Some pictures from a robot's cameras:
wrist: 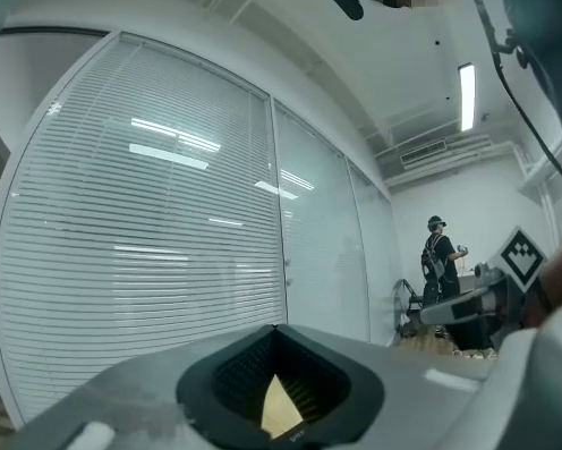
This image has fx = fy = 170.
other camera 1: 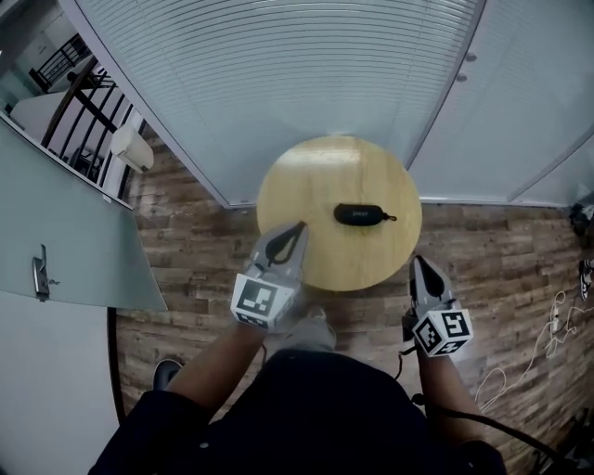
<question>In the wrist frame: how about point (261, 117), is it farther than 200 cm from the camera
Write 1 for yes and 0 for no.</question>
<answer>0</answer>
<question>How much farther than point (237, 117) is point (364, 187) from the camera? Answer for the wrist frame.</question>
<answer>About 128.6 cm</answer>
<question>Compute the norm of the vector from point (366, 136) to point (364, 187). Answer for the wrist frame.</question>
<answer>About 150.5 cm</answer>
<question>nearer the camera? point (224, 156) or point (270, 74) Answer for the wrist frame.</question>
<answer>Point (224, 156)</answer>
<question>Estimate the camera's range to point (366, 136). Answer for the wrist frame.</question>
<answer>About 292.0 cm</answer>
